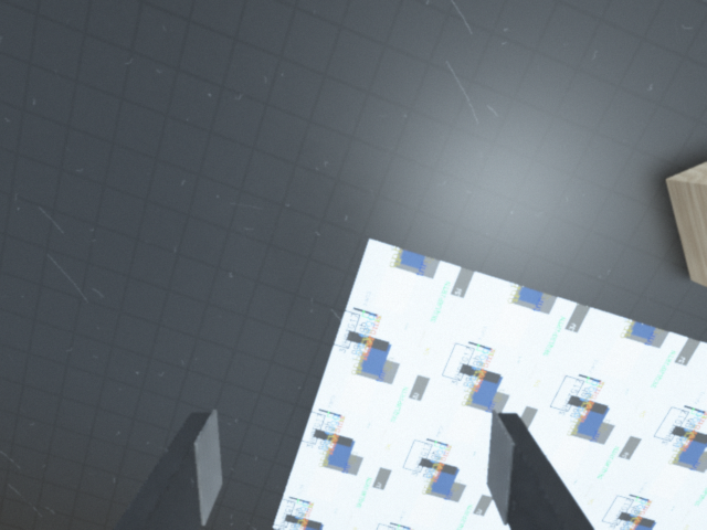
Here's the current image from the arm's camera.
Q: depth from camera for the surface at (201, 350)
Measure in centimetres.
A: 25.3 cm
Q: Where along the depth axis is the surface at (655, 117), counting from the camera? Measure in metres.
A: 0.215 m
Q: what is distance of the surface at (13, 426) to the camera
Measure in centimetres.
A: 26.9 cm
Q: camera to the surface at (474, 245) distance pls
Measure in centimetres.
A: 23.4 cm
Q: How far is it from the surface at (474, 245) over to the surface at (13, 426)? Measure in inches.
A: 11.9 in
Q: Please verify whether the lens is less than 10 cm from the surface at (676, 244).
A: No
